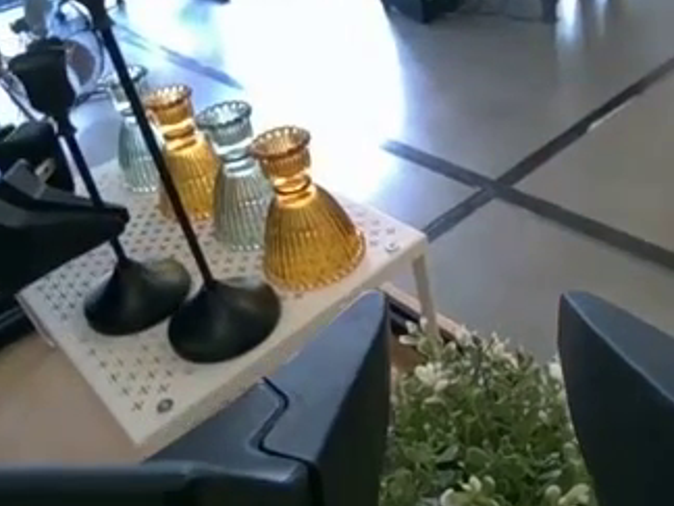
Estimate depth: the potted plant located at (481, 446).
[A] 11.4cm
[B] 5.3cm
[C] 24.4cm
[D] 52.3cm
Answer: C
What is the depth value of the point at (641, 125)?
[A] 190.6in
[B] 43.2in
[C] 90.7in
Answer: C
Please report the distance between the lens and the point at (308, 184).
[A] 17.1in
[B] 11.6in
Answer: A
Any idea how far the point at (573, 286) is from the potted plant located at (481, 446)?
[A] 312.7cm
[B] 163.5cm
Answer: B
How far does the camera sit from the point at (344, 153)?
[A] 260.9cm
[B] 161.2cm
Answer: A
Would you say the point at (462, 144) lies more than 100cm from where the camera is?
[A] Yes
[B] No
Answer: A
